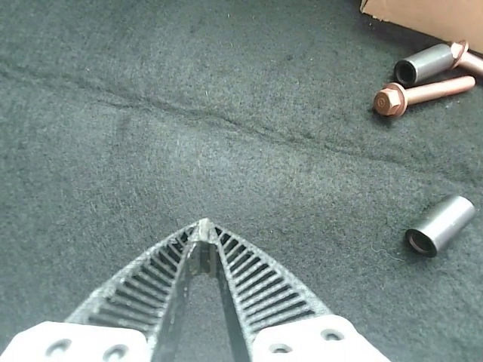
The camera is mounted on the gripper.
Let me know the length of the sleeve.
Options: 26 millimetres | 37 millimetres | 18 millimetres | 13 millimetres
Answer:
37 millimetres
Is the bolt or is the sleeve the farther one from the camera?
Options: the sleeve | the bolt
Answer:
the bolt
